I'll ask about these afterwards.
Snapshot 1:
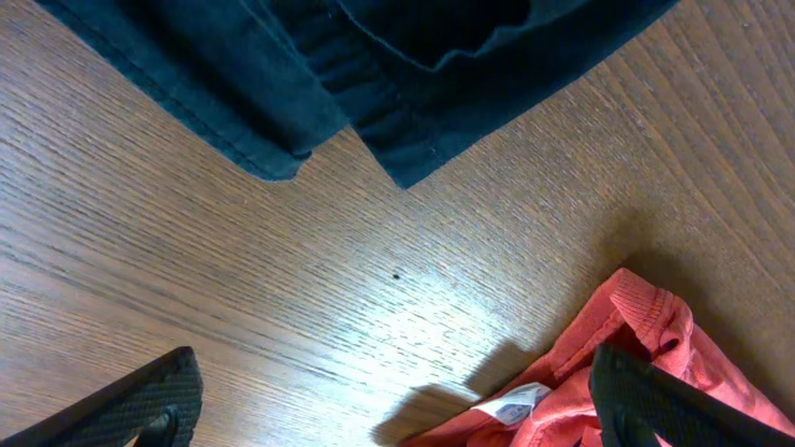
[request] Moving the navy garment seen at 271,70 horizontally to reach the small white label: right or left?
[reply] right
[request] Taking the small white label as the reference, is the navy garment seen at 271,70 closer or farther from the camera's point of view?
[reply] closer
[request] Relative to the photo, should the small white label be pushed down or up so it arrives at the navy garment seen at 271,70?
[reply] up
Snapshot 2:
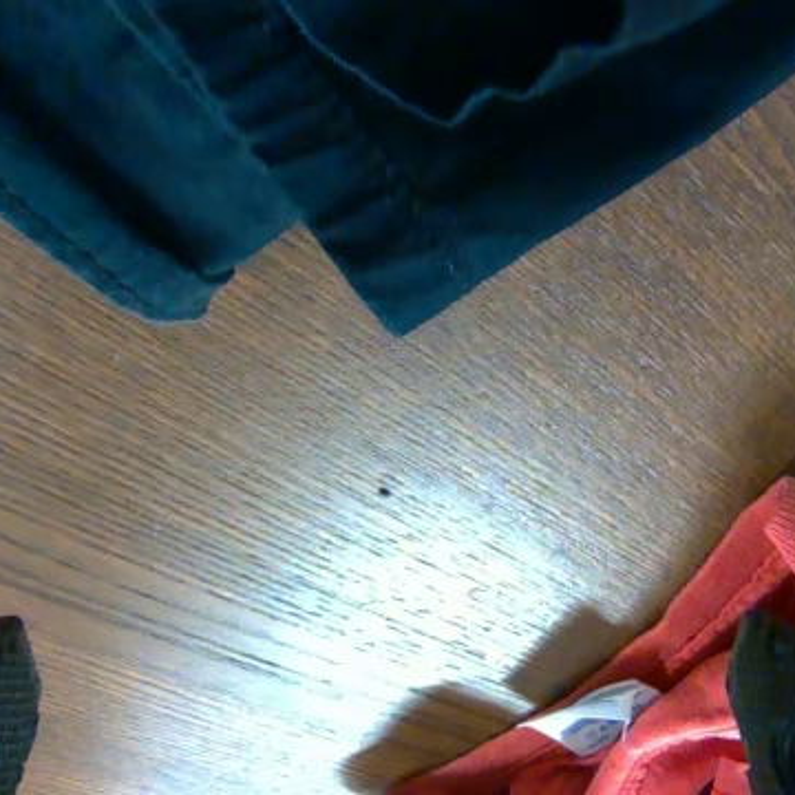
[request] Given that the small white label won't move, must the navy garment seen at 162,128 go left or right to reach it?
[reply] right
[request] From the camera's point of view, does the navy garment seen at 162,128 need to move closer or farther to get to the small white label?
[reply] farther
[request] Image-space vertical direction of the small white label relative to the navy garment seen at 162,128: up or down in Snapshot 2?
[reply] down
